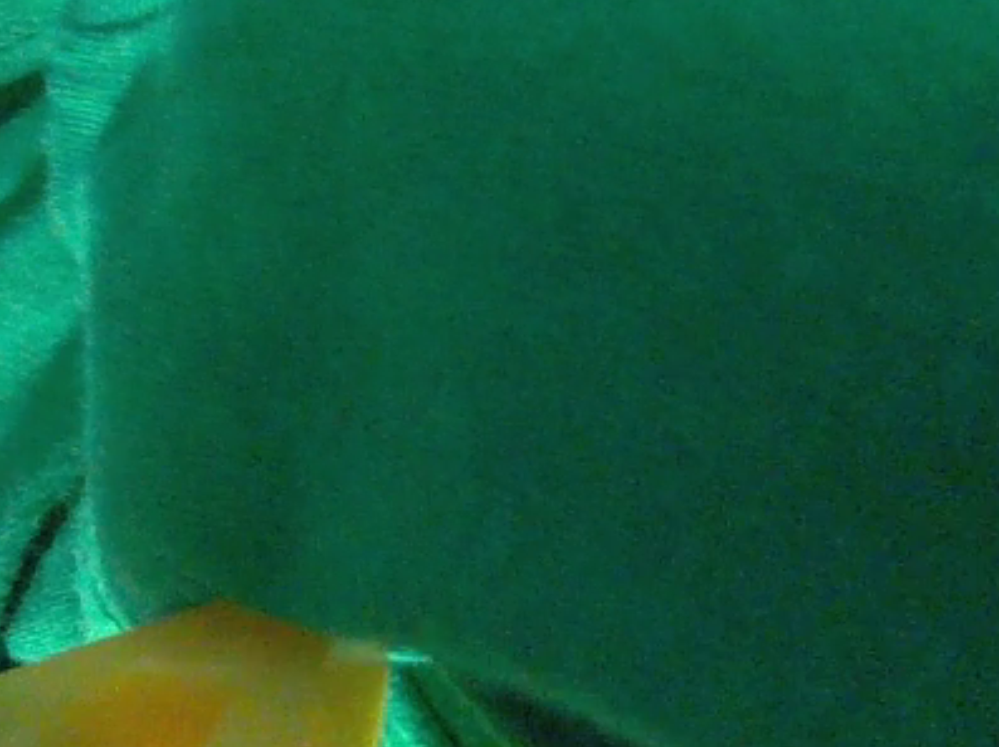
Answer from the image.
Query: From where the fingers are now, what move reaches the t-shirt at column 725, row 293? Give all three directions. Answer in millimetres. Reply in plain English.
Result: The fingertips need to go 14 millimetres right, 36 millimetres up and 1 millimetre back.
